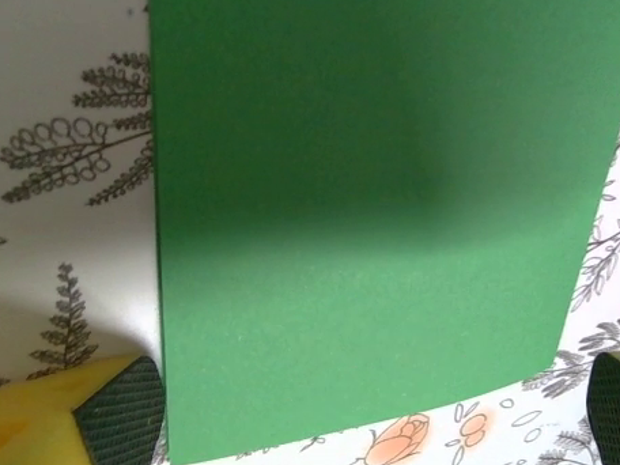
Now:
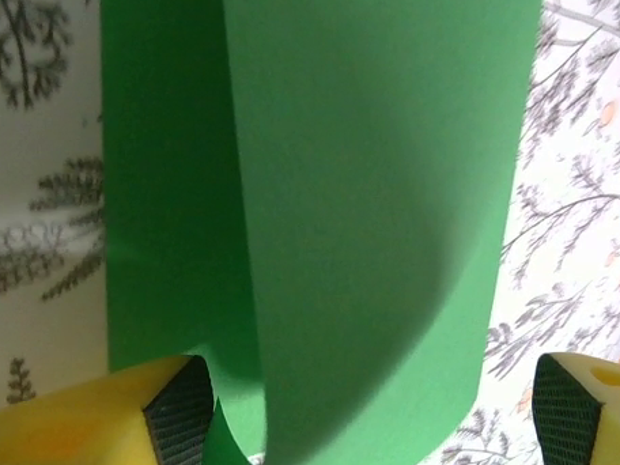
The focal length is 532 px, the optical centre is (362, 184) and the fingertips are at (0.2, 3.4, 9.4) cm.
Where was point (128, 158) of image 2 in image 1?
[179, 59]
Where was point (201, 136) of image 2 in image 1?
[260, 42]
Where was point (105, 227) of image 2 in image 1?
[153, 135]
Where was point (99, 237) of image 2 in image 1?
[147, 144]
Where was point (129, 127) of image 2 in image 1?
[179, 22]
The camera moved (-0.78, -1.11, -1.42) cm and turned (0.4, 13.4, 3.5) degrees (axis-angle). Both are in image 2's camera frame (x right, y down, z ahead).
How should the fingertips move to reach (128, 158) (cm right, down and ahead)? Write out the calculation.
Same point in image 1: (179, 59)
Lens distortion: small
With the camera's turn undone = (179, 59) rotated by (-0.4, -13.4, -3.5) degrees = (17, 65)
Parallax in x = 17 − 128 = -111 px
Pixels from centre = 17 − 362 = -345 px
Depth = (focal length × move right − pixels from centre × move ahead) ÷ parallax = (532 × (-0.78) − (-345) × (-1.42)) ÷ (-111) = (-414.96 − 489.9) ÷ (-111) = -904.86 ÷ (-111) = 8.2 cm
Right of the camera = (x − centre x) × depth ÷ focal length = (128 − 362) × 8.2 ÷ 532 = -3.6 cm
Down from the camera = (y − centre y) × depth ÷ focal length = (158 − 184) × 8.2 ÷ 532 = -0.4 cm
Offset = (right, down, depth) − fingertips = (-3.6, -0.4, 8.2) − (0.2, 3.4, 9.4) = (-3.8, -3.8, -1.2) cm
Is that point where the fingertips would close? no
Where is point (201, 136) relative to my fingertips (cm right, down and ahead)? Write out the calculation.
Same point in image 1: (260, 42)
Lens distortion: small
With the camera's turn undone = (260, 42) rotated by (-0.4, -13.4, -3.5) degrees = (113, 46)
Parallax in y = 46 − 136 = -90 px
Pixels from centre = 46 − 184 = -138 px
Depth = (focal length × move down − pixels from centre × move ahead) ÷ parallax = (532 × (-1.11) − (-138) × (-1.42)) ÷ (-90) = (-590.52 − 195.96) ÷ (-90) = -786.48 ÷ (-90) = 8.7 cm
Right of the camera = (x − centre x) × depth ÷ focal length = (201 − 362) × 8.7 ÷ 532 = -2.6 cm
Down from the camera = (y − centre y) × depth ÷ focal length = (136 − 184) × 8.7 ÷ 532 = -0.8 cm
Offset = (right, down, depth) − fingertips = (-2.6, -0.8, 8.7) − (0.2, 3.4, 9.4) = (-2.8, -4.2, -0.7) cm
Is that point where the fingertips would close? no
